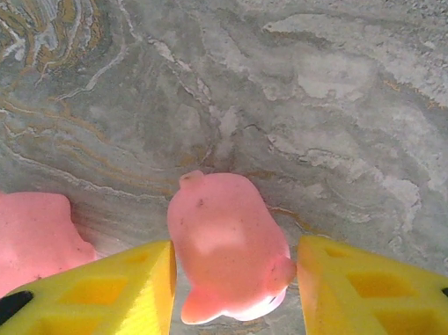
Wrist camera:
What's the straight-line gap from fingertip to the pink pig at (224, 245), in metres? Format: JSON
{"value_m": 0.009}

